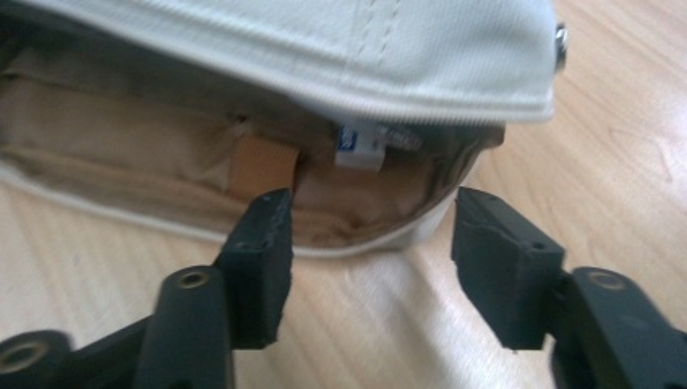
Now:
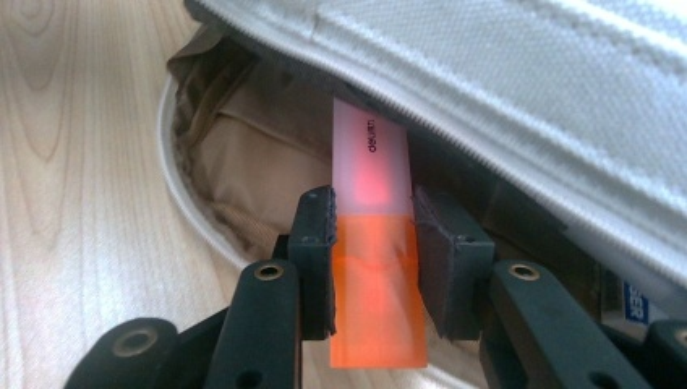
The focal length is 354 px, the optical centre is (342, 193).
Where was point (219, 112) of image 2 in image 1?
[6, 73]
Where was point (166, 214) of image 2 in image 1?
out of view
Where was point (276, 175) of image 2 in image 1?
[64, 115]
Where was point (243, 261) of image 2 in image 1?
[38, 187]
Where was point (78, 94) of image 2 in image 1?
out of view
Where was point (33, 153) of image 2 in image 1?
out of view
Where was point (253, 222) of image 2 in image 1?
[42, 154]
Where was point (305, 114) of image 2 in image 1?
[88, 62]
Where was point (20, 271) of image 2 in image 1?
out of view
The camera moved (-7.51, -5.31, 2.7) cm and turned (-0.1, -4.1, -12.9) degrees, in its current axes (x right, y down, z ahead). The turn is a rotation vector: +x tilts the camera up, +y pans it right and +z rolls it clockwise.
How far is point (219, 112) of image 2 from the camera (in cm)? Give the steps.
In image 1: (6, 73)
Lens distortion: small
Corrected for the turn = (6, 73) rotated by (0.1, 4.1, 12.9) degrees = (83, 14)
Parallax in x = 83 - 219 = -136 px
Pixels from centre = 83 - 342 = -259 px
Depth = (focal length · move right - pixels from centre · move ahead) / parallax = (354 · (-7.51) - (-259) · 2.7) / (-136) = (-2658.54 - (-699.3)) / (-136) = -1959.24 / (-136) = 14.4 cm
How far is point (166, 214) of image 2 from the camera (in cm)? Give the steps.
In image 1: out of view, so can't triangulate
Depth by eye ≈ 13.4 cm
